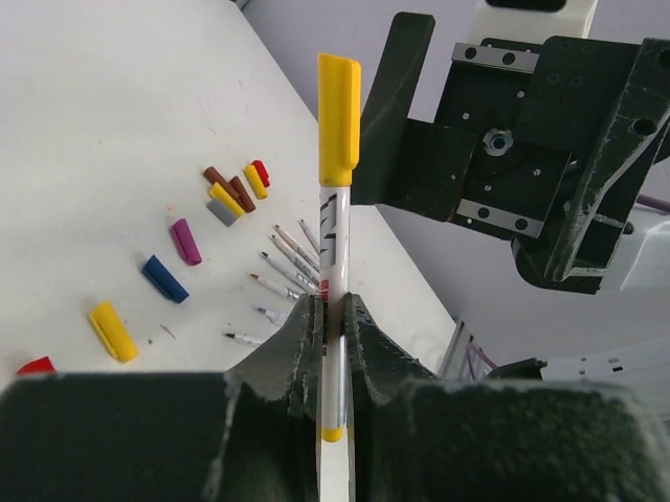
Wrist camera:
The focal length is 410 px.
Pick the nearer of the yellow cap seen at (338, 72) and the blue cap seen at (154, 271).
the yellow cap
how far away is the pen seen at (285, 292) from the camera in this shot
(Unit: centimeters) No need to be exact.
41 cm
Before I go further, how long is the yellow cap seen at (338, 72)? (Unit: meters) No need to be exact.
0.04 m
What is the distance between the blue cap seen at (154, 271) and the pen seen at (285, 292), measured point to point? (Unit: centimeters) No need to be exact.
14 cm
